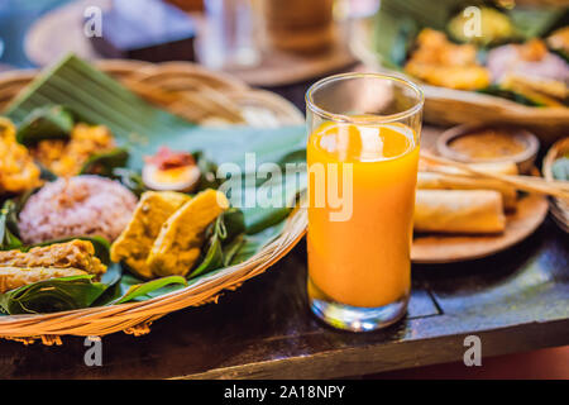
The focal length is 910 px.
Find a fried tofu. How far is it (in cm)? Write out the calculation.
Position in the image: (146, 229)
Endpoints: (125, 263), (168, 191)
Apparent size = sqrt((168 - 125)^2 + (263 - 191)^2) = 84 px
Physical size: about 5.3 cm
Depth = focal length * physical size / apparent size = 910 * 5.3 / 84 = 57.4 cm
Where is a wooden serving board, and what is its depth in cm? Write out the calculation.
Position in the image: (482, 243)
Endpoints: (414, 261), (546, 213)
Apparent size = sqrt((546 - 414)^2 + (261 - 213)^2) = 140 px
Physical size: about 9.3 cm
Depth = focal length * physical size / apparent size = 910 * 9.3 / 140 = 60.5 cm
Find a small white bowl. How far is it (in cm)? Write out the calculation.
Position in the image: (469, 129)
Endpoints: (436, 139), (538, 149)
Apparent size = sqrt((538 - 436)^2 + (149 - 139)^2) = 102 px
Physical size: about 7.6 cm
Depth = focal length * physical size / apparent size = 910 * 7.6 / 102 = 67.8 cm
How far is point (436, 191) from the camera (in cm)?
61.9
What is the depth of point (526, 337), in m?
0.558
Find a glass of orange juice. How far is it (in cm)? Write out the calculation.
Position in the image: (362, 198)
Endpoints: (357, 329), (364, 74)
Apparent size = sqrt((364 - 357)^2 + (329 - 74)^2) = 255 px
Physical size: about 14.7 cm
Depth = focal length * physical size / apparent size = 910 * 14.7 / 255 = 52.5 cm
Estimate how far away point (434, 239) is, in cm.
60.4
